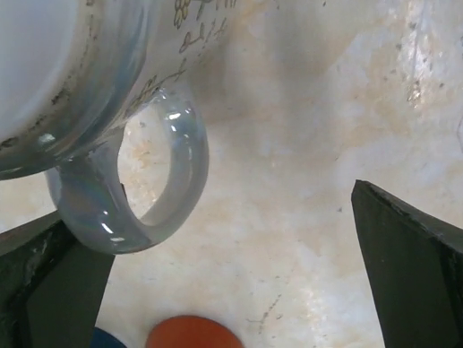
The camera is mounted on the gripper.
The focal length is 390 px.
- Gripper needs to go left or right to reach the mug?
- left
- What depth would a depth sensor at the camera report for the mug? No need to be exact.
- 6 cm
